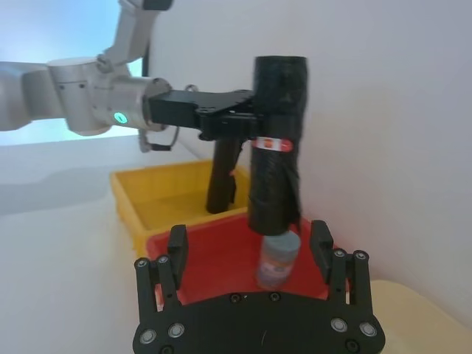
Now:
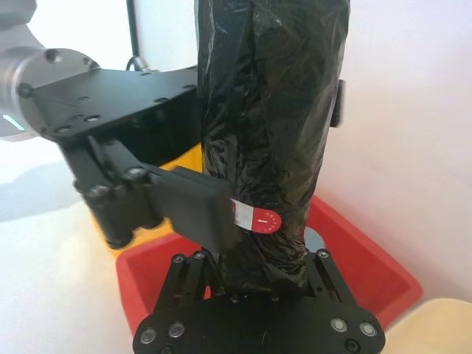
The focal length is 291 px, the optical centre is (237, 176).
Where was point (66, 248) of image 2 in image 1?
[93, 238]
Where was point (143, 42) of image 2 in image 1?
hidden
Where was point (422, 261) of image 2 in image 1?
[371, 260]
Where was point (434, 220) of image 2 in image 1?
[379, 228]
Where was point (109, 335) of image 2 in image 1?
[132, 302]
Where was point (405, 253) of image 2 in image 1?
hidden
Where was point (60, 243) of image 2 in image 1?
[87, 234]
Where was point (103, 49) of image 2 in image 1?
hidden
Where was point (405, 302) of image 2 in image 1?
hidden
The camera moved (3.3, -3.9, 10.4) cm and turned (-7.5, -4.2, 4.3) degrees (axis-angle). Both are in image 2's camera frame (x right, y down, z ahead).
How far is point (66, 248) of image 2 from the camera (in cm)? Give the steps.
Same point in image 1: (93, 238)
Lens distortion: small
Without the rotation = (93, 238) rotated by (7.5, 4.2, -4.3) degrees = (125, 207)
Disparity in x = 125 - 66 = 59 px
Pixels from centre = 125 - 237 = -112 px
Depth = (focal length * move right - pixels from centre * move ahead) / disparity = (291 * 3.3 - (-112) * 10.4) / 59 = (960.3 - (-1164.8)) / 59 = 2125.1 / 59 = 36.0 cm
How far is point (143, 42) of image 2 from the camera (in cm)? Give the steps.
Same point in image 1: hidden, so can't triangulate
Depth: about 82.9 cm
